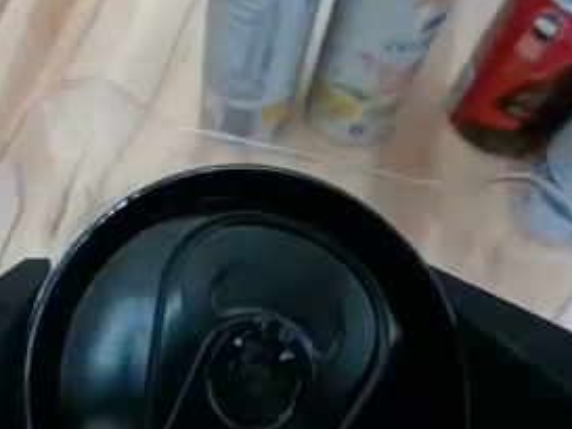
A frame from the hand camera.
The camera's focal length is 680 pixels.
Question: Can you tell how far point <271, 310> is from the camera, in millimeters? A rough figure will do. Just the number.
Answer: 86

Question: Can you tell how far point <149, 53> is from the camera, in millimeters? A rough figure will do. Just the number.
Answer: 446

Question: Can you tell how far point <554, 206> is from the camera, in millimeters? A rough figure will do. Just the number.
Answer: 402

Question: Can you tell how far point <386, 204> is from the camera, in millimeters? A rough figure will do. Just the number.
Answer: 422

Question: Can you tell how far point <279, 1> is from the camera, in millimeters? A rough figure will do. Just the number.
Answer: 308

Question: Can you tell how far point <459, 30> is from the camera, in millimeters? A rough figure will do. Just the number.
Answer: 491

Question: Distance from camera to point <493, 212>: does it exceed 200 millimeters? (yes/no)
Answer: Yes.

